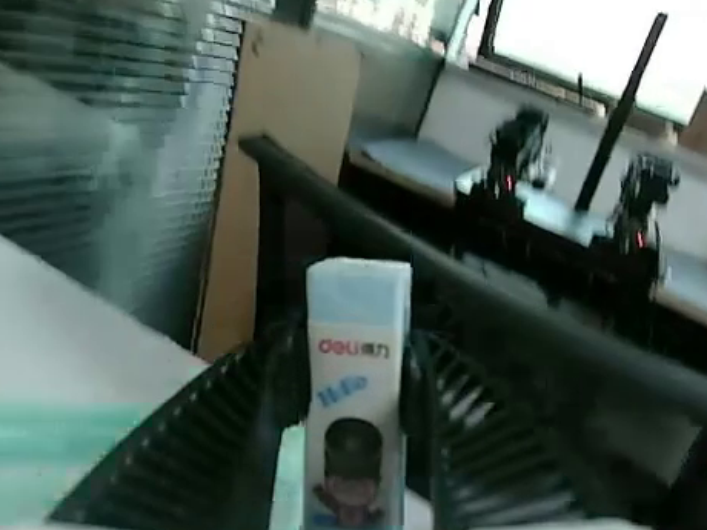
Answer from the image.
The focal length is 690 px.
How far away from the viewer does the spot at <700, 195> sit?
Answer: 72.9in.
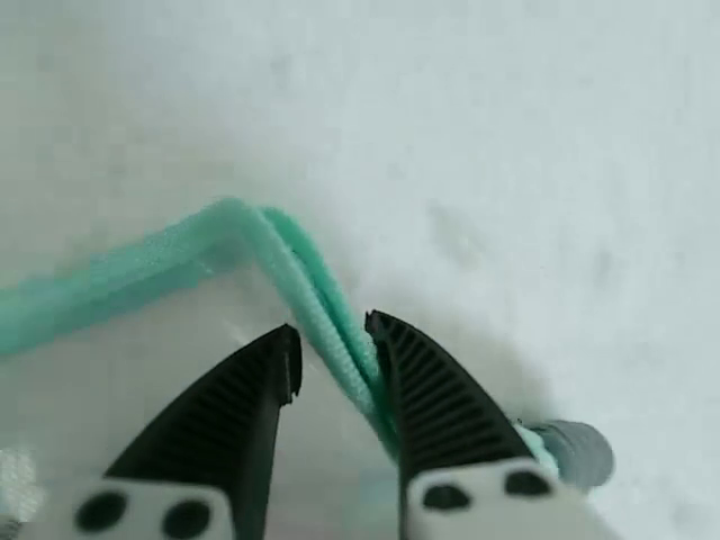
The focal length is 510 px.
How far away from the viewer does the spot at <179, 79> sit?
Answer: 5.9in.
